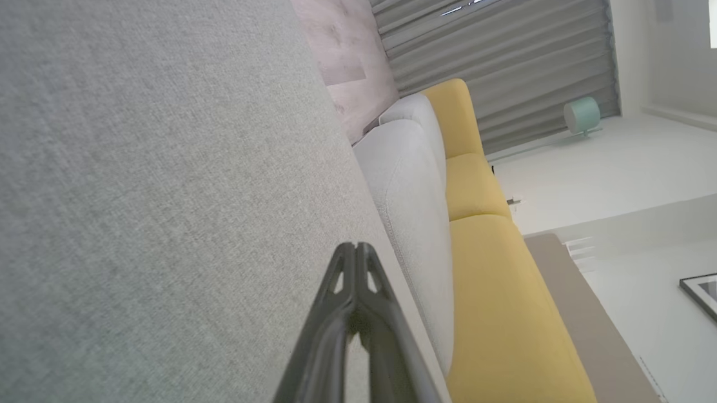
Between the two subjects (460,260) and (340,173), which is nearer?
(340,173)

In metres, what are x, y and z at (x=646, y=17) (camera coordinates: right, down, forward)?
(2.504, -1.611, 2.752)

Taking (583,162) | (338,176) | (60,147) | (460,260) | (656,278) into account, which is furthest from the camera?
(583,162)

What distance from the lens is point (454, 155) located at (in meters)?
2.725

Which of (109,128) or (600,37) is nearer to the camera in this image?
(109,128)

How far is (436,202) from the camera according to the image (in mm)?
1118

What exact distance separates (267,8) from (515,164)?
121.92 inches

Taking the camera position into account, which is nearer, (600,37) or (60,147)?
(60,147)

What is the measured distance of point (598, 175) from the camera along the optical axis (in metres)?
2.200

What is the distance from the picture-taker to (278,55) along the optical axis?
0.283 metres

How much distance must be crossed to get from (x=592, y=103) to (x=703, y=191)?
1.359 metres

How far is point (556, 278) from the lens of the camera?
1.476 meters

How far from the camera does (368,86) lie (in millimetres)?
2240

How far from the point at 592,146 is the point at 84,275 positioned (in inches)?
133.33

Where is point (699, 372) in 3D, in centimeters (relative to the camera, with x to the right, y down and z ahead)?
(128.9, 64.0, 107.8)

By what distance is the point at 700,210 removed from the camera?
159.7 cm

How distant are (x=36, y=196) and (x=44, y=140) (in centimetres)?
2.1

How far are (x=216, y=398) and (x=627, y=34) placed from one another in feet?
13.038

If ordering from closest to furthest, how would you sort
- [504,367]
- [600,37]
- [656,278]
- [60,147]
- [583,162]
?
[60,147]
[504,367]
[656,278]
[583,162]
[600,37]

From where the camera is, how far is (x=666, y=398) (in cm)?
104.7

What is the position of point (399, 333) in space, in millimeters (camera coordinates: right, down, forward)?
(9, 29, 66)

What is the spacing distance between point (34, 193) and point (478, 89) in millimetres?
3683

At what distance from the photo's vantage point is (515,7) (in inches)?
118.79
